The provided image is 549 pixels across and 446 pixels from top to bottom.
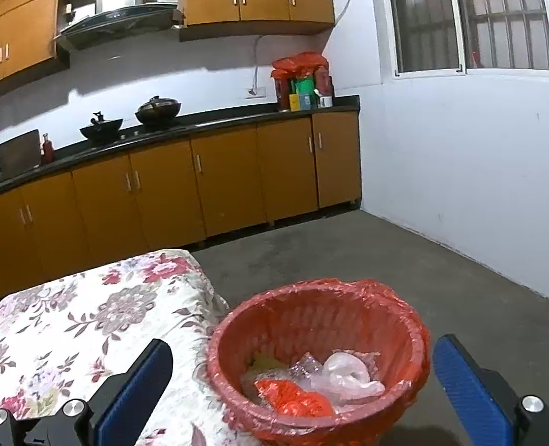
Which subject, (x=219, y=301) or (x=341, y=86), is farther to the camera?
(x=341, y=86)

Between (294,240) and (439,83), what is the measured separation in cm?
129.2

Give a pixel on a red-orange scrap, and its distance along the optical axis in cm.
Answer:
(299, 403), 38.4 cm

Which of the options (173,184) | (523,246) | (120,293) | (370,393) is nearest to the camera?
(370,393)

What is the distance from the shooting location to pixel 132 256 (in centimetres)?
183.0

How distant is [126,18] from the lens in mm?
1522

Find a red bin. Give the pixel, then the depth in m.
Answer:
(320, 423), 0.253 m

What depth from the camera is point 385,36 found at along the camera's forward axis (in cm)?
171.7

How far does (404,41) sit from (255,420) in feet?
7.266

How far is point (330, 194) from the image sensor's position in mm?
2235

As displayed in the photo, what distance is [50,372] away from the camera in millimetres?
349

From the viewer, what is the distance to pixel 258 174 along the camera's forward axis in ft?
6.576

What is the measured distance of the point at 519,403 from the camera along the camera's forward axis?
0.182 ft

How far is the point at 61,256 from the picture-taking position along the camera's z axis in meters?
1.643

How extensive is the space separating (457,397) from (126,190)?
1.915 meters

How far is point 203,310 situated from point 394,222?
1784 mm

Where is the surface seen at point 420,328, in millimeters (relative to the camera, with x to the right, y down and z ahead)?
(192, 139, 367)

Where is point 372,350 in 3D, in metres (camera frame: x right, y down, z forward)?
(0.156, 0.205, 0.459)

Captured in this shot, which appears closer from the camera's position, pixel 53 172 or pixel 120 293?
pixel 120 293
